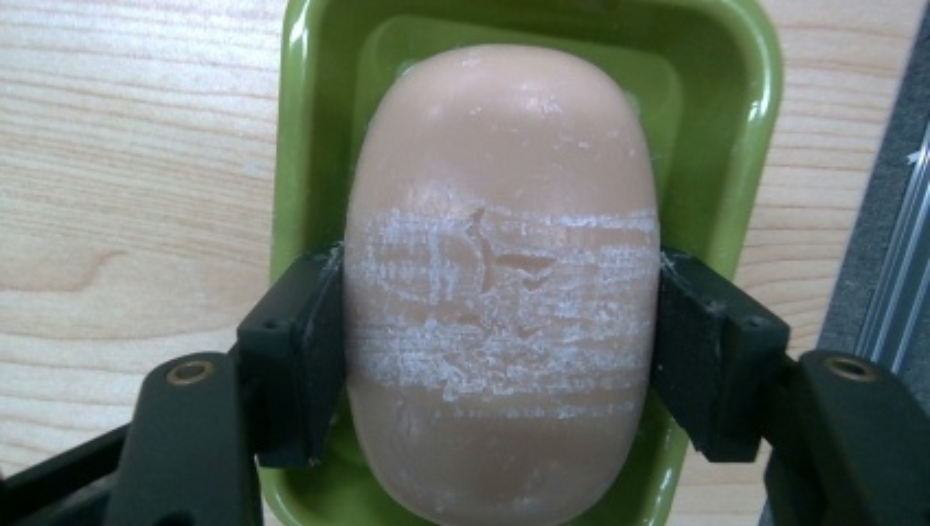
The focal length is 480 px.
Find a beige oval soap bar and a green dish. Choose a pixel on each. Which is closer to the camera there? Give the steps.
Beige oval soap bar: pixel (501, 235), depth ≈ 7.0 cm
Green dish: pixel (689, 53), depth ≈ 10.3 cm
Depths: 7.0 < 10.3
Answer: beige oval soap bar
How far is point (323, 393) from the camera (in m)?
0.073
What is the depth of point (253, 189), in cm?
12.5
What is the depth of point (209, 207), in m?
0.127
